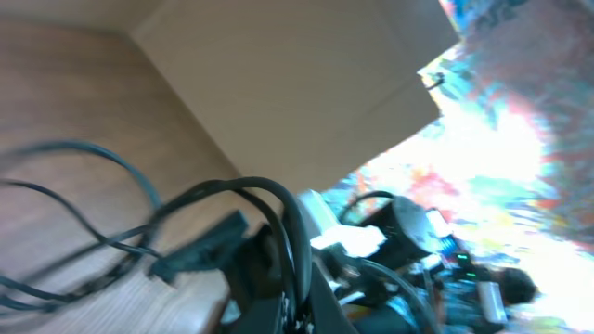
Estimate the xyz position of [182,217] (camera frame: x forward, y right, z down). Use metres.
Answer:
(0.692, -0.266, 0.114)

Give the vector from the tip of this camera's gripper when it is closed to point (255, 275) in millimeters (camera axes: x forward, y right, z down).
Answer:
(162, -35, 58)

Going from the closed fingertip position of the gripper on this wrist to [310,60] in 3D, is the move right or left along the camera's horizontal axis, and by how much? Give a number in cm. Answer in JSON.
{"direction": "right", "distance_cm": 3.9}

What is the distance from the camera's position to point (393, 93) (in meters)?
0.915

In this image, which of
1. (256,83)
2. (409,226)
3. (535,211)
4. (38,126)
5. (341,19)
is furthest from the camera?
(535,211)

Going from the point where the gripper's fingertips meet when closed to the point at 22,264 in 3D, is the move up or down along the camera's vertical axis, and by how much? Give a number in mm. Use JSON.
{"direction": "down", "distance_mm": 95}

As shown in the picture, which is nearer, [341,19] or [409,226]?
[409,226]

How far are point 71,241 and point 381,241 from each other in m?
0.471

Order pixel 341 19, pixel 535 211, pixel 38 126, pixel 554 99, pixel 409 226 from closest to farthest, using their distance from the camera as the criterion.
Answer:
1. pixel 409 226
2. pixel 38 126
3. pixel 341 19
4. pixel 554 99
5. pixel 535 211

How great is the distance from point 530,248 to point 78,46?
9.891 ft

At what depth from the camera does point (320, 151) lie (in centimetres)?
99.6

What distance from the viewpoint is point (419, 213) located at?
10.88 inches

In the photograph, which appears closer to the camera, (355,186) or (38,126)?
(38,126)

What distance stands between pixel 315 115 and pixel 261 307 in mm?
921

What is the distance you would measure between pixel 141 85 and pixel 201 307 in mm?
621

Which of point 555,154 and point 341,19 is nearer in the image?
point 341,19

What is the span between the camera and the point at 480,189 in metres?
2.323

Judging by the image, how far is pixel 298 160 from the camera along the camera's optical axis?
1.013 meters

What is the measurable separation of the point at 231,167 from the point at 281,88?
31.1cm

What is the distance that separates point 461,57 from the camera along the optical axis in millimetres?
2149

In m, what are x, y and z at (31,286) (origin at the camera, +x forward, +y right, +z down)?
(0.390, -0.349, 0.155)

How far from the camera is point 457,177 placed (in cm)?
233.4

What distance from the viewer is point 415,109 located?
3.031 feet

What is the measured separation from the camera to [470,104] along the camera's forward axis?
86.91 inches

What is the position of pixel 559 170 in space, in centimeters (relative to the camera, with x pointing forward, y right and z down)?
(219.0, 192.4, 1.7)

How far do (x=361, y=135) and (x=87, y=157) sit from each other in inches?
28.70

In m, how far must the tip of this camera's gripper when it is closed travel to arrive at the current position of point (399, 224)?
0.174
